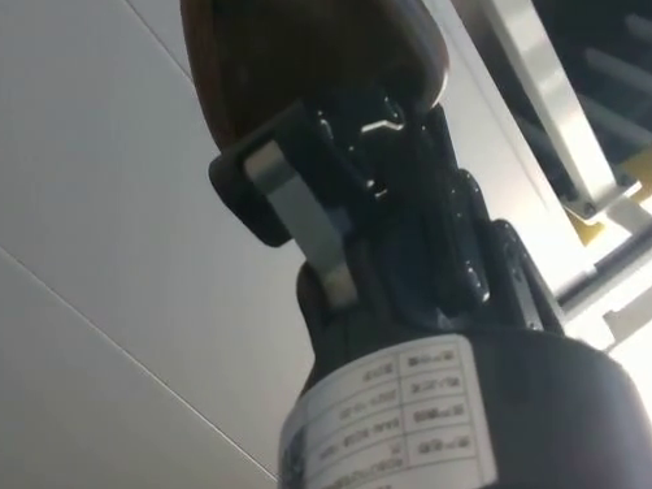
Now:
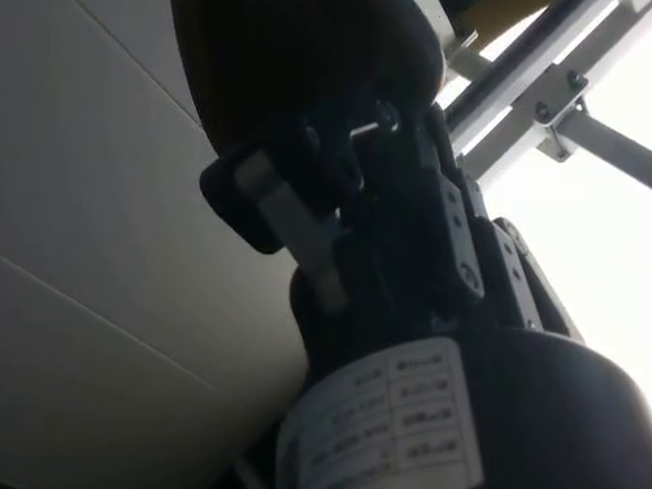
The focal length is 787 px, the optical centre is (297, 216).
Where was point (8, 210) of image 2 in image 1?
[149, 322]
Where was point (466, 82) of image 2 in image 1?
[626, 234]
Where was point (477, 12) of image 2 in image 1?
[641, 161]
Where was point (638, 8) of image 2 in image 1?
out of view
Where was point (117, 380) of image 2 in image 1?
out of view
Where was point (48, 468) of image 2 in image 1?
out of view
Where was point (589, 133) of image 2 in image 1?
out of view
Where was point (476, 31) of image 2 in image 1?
[639, 182]
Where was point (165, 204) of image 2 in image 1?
[295, 331]
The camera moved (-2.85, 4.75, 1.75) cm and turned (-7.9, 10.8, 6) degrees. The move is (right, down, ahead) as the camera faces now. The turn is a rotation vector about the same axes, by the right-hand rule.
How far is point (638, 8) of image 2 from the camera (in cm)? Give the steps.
Match in image 1: out of view, so can't triangulate
Estimated depth ≈ 187.1 cm
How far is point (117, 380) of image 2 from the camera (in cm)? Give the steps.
Match in image 1: out of view, so can't triangulate
Estimated depth ≈ 166.3 cm
